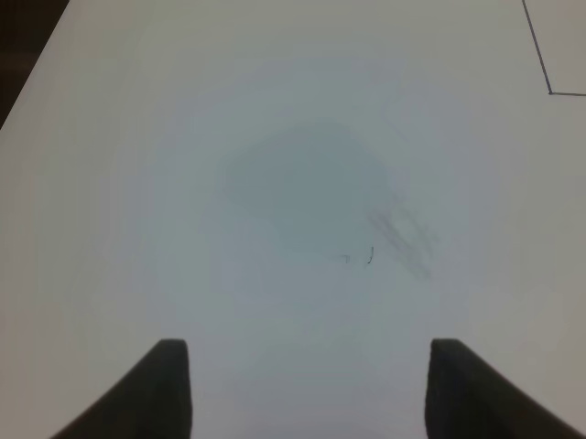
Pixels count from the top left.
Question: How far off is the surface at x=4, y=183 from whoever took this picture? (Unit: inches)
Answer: 17.4

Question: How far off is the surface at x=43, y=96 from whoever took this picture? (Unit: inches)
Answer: 19.6

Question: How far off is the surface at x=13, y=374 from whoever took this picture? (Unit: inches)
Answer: 14.0

